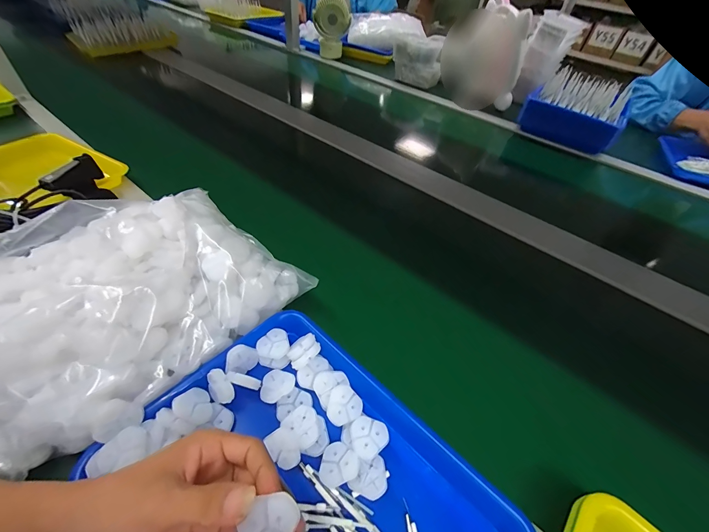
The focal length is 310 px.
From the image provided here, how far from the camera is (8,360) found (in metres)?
0.27

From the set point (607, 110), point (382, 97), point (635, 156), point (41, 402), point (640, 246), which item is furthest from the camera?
point (382, 97)

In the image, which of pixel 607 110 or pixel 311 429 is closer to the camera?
pixel 311 429

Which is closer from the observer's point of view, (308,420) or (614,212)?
(308,420)

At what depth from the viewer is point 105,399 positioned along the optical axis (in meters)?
0.27

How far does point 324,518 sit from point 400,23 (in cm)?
148.7

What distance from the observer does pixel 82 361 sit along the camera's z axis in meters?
0.28

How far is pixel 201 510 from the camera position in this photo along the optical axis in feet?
0.62

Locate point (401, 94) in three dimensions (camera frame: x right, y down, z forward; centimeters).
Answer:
(17.5, -63.3, 115.7)

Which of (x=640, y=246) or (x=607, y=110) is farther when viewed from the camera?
(x=640, y=246)

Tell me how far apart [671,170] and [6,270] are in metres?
1.32

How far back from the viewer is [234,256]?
1.303 ft

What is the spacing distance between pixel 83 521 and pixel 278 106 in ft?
3.80

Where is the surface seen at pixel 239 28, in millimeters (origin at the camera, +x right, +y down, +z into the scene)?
(-561, -1162, 1536)

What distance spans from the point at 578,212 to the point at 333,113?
3.485 feet

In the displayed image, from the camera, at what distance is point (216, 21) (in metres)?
1.49

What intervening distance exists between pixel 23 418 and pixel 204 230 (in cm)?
23.4

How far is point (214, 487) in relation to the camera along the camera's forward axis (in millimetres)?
199

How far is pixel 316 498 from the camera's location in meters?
0.28

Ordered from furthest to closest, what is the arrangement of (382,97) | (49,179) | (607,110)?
(382,97) > (607,110) > (49,179)

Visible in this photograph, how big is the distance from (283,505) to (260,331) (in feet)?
0.65

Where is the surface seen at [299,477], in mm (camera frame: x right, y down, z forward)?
(-51, 196, 290)

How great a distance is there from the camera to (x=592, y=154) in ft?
2.76
